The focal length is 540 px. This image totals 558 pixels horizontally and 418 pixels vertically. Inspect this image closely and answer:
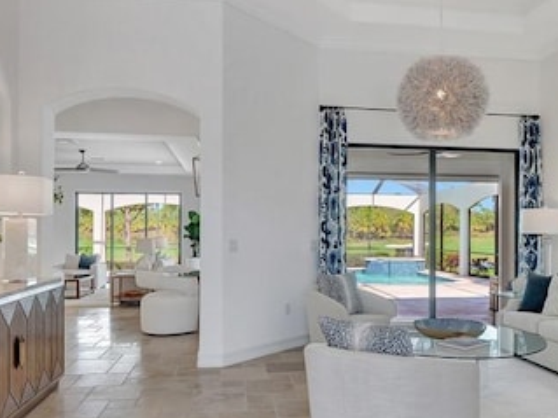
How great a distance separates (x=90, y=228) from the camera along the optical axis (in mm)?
14791

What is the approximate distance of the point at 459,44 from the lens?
666 centimetres

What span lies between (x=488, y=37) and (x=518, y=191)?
2011mm

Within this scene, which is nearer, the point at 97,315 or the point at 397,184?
the point at 397,184

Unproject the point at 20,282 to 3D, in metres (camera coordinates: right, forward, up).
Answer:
(-1.88, 4.17, -0.55)

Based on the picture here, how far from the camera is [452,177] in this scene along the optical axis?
23.7 feet

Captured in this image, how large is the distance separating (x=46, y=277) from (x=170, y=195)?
9.70 meters

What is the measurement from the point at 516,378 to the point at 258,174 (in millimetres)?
3249

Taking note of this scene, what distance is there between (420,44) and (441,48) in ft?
0.86

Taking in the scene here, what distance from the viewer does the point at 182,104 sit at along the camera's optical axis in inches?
215

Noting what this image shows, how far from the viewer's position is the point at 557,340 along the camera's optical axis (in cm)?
473

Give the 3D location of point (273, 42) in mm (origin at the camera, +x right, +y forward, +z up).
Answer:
(-31, 6091, 1803)

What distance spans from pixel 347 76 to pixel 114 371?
13.9 feet

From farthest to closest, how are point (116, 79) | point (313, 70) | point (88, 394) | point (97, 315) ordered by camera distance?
point (97, 315) → point (313, 70) → point (116, 79) → point (88, 394)

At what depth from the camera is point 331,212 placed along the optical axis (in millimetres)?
6503

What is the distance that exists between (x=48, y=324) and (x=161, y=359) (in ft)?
4.92

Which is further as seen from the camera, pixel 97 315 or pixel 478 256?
pixel 97 315

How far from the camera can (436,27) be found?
6.30 meters

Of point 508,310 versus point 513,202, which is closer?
point 508,310

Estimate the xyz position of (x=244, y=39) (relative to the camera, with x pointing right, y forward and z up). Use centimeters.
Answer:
(-33, 571, 172)

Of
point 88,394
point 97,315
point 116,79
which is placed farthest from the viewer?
point 97,315

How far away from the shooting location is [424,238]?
715 centimetres

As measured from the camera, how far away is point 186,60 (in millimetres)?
5435
